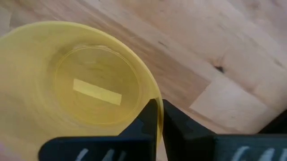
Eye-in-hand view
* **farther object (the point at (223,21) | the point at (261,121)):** the point at (261,121)
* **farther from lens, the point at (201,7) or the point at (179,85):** the point at (179,85)
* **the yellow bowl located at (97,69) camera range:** 12.7 cm
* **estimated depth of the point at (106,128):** 14.4 cm
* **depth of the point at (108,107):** 14.0 cm
